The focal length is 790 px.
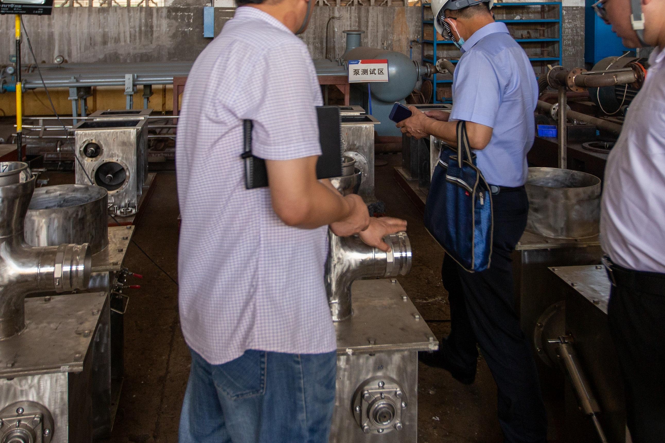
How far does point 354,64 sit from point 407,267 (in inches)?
215

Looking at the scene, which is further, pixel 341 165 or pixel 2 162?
pixel 2 162

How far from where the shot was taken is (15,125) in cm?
973

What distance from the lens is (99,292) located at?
246cm

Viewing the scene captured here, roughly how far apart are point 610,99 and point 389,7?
20.7 ft

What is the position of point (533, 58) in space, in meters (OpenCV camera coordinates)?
(2.84, -2.31, 10.93)

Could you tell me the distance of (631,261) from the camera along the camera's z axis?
60.0 inches

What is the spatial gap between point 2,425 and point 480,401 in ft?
5.90

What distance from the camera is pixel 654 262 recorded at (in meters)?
1.48

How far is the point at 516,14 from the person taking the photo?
11.0 m

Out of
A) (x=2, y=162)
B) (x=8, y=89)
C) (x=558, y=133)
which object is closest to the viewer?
(x=2, y=162)

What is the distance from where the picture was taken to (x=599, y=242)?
268cm

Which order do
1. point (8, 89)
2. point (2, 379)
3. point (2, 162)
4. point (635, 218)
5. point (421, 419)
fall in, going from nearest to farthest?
point (635, 218)
point (2, 379)
point (2, 162)
point (421, 419)
point (8, 89)

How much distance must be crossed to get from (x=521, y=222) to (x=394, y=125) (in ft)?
20.6

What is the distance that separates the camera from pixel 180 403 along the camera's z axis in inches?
125

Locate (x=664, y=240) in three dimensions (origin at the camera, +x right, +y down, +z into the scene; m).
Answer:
(0.63, 0.04, 1.46)

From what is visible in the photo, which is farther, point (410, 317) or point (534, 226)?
point (534, 226)

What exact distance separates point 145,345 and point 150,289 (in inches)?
34.2

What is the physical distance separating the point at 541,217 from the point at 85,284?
181cm

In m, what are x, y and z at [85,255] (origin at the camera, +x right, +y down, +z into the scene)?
(-0.61, 0.08, 2.03)

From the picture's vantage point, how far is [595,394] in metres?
2.34

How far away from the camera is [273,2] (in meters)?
1.60

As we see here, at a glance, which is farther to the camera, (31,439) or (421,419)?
(421,419)
